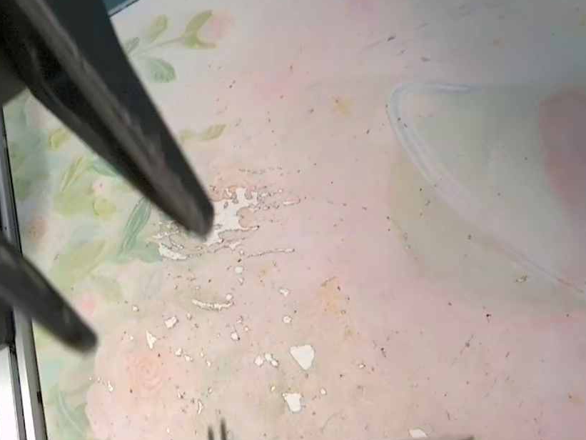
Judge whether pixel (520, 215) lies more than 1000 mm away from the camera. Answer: No.
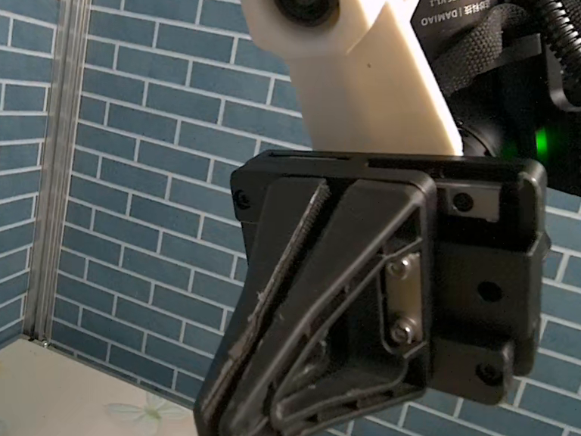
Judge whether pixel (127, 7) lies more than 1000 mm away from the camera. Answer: No.
